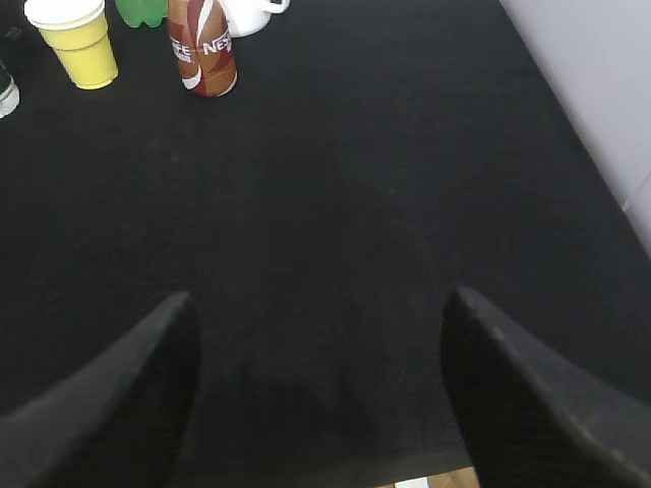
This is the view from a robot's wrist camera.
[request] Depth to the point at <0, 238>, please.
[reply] 41.3 cm
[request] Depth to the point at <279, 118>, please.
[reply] 48.3 cm
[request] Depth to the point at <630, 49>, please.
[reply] 42.4 cm
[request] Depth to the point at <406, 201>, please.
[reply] 42.2 cm
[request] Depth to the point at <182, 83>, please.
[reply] 51.4 cm
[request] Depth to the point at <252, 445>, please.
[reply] 31.9 cm
